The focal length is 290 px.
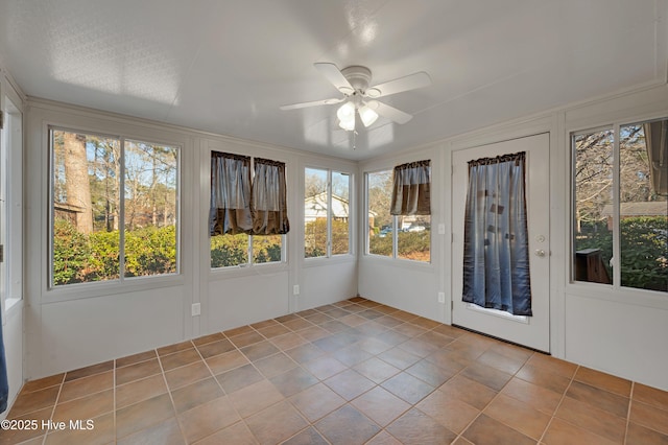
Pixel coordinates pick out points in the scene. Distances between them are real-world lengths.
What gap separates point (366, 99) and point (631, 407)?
2828mm

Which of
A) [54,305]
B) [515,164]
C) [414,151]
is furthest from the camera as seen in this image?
[414,151]

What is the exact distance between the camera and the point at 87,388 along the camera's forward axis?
7.38 ft

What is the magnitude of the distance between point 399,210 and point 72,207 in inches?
142

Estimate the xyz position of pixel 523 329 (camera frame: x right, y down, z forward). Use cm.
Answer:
(192, 108, 290)

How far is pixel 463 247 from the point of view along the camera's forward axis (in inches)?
132

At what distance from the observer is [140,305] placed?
284cm

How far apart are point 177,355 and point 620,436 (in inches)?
135

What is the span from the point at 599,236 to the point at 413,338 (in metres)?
1.95

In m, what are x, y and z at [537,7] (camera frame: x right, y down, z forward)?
(0.98, -1.03, 1.38)

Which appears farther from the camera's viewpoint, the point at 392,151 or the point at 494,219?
the point at 392,151

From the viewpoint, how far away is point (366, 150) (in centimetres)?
412

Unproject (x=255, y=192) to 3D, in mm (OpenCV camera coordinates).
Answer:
(-994, -375, 3617)

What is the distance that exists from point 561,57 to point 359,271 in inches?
143

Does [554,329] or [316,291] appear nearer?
[554,329]

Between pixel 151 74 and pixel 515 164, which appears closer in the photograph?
pixel 151 74

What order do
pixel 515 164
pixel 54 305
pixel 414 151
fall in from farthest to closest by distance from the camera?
pixel 414 151, pixel 515 164, pixel 54 305

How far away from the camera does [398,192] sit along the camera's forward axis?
4109mm

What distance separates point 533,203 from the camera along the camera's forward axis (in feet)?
9.25

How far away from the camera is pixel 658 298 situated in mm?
2184

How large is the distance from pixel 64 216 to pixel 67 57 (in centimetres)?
143

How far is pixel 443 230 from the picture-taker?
358cm

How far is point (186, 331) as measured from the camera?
312 cm
